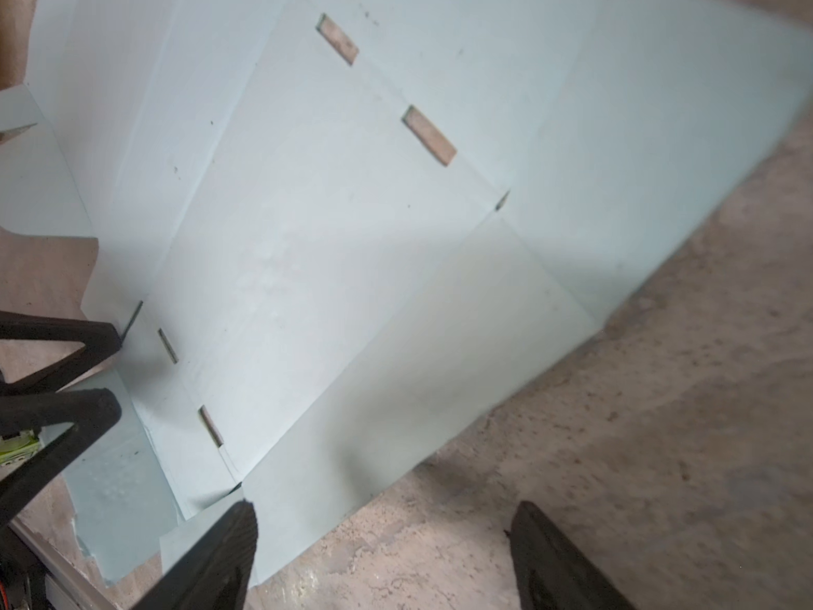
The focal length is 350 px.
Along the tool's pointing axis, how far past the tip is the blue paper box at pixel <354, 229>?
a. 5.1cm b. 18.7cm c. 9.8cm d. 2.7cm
a. 5.1cm
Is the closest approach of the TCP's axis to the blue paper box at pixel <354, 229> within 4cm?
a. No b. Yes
a. No
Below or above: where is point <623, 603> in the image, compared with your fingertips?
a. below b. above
a. below
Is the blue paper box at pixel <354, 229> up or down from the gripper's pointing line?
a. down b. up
b. up
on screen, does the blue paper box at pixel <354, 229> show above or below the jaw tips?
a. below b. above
b. above
